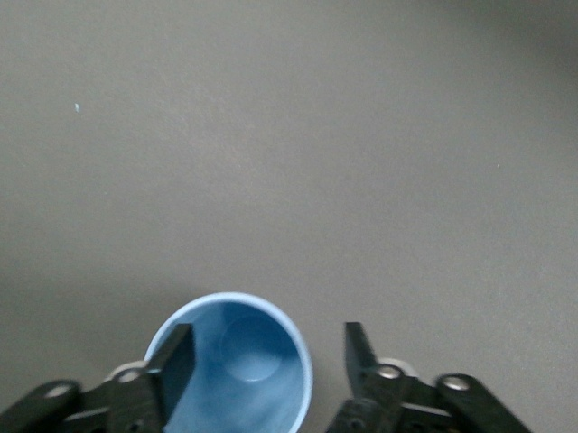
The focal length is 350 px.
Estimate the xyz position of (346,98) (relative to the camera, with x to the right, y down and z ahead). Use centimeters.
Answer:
(4.8, -10.6, 30.4)

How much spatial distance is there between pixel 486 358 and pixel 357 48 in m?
0.278

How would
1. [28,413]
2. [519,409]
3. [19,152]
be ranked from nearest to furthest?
[28,413] < [519,409] < [19,152]

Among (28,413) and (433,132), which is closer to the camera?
(28,413)

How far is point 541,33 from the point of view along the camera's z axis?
1.039ft

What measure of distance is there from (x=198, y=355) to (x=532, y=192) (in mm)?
284

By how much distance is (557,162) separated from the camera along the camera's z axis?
29.0 cm

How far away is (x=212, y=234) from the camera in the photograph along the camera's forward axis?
0.279 metres

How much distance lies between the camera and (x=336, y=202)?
0.284 metres

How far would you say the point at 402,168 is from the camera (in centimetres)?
29.0

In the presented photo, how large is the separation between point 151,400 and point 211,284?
173mm

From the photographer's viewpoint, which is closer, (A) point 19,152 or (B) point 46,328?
(B) point 46,328

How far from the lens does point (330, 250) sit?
0.904 feet

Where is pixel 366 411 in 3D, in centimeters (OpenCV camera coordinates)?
(1.9, 4.9, 8.8)

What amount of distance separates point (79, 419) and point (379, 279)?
21.4 cm

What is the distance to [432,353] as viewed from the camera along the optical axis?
25.8 cm

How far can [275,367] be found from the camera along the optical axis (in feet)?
0.793
